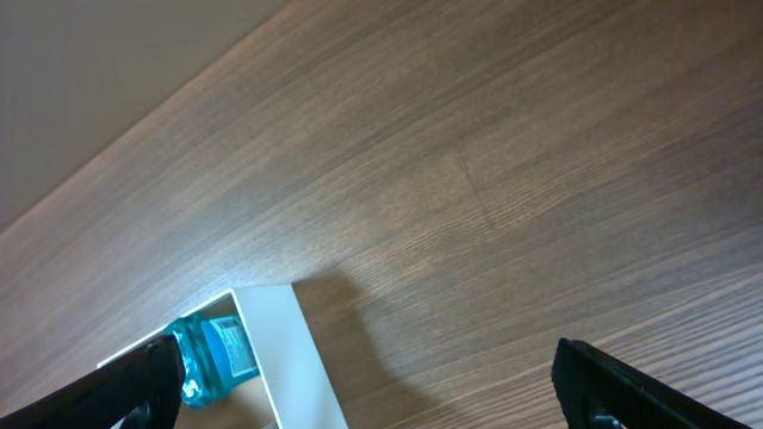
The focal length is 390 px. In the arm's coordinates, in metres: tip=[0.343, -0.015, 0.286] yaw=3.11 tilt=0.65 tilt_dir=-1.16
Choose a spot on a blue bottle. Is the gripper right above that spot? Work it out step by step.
Blue bottle: pixel (216, 350)
Spot straight below the gripper: (474, 292)
Gap right in the image: about -0.217 m
Gap up in the image: about -0.052 m
Image right, in the arm's axes = (cos(yaw), sin(yaw)) = (cos(3.11), sin(3.11)) = (-1.000, 0.032)
Image up, in the arm's axes = (-sin(yaw), cos(yaw)) = (-0.032, -1.000)
Move = gap right * image right + gap up * image up = -0.217 * (-1.000, 0.032) + (-0.052) * (-0.032, -1.000) = (0.219, 0.045) m
Target = tip + move = (0.343, -0.015) + (0.219, 0.045) = (0.562, 0.030) m
Length of the move = sqrt(0.219^2 + 0.045^2) = 0.224 m
Lined up (within 0.02 m)? 0.224 >= 0.02, so no
